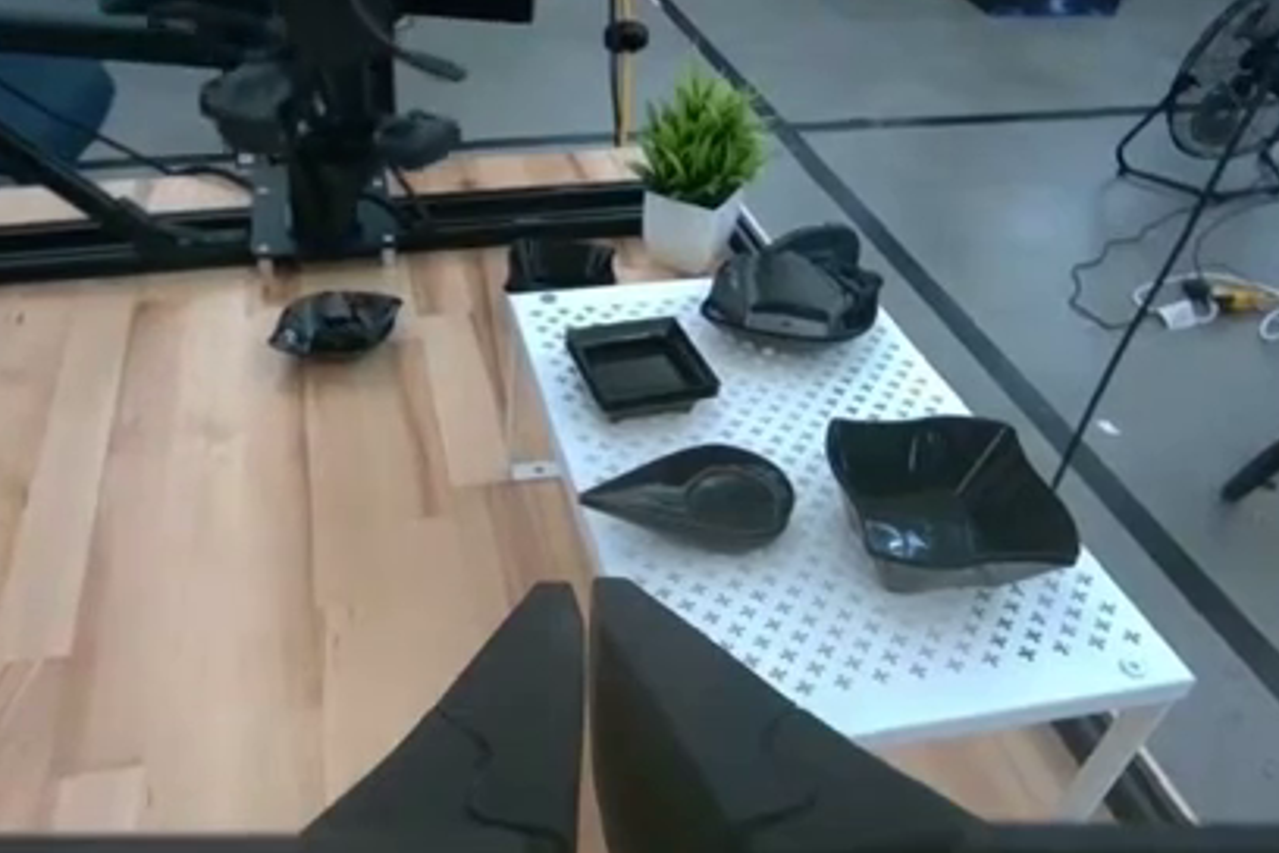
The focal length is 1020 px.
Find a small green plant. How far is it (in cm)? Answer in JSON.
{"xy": [703, 130], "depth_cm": 81.1}
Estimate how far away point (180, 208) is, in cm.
93.6
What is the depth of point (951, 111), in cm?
331.4
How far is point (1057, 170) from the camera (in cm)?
301.3
